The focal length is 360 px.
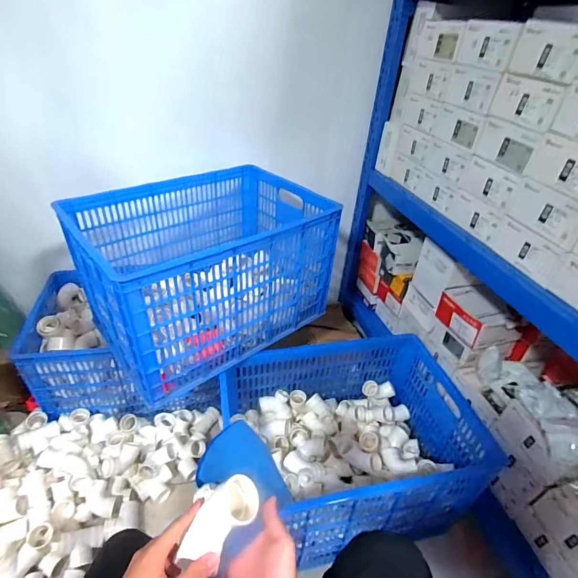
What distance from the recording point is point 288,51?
1.283m

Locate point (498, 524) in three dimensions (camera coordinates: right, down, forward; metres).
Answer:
(0.550, 0.618, 0.937)

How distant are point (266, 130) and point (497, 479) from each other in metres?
1.428

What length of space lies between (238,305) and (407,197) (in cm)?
71.8

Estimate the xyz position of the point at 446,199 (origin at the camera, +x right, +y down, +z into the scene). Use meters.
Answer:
(0.464, -0.263, 1.052)

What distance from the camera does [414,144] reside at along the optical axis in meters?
1.150

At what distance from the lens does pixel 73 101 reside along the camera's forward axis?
1283 mm

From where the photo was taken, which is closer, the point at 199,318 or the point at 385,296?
the point at 199,318

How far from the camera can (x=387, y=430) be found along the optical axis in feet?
3.844

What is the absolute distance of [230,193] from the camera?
1.296 meters

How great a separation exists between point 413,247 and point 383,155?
0.351 meters

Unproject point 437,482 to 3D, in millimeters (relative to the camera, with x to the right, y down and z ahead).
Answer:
(379, 492, 911)

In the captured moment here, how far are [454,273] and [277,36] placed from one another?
1.023 m

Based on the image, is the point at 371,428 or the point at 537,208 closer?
the point at 537,208

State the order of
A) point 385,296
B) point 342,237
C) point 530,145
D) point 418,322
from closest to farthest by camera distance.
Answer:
point 530,145 < point 418,322 < point 385,296 < point 342,237

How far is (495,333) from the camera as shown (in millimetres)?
1034

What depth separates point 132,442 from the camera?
1172 mm

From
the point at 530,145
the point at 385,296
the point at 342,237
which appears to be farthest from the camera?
the point at 342,237

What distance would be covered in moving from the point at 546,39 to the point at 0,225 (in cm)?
163.9

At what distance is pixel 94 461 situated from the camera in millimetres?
1070

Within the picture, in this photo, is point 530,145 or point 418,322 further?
point 418,322

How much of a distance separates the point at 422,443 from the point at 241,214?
102.9 cm

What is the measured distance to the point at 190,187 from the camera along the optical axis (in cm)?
118.1
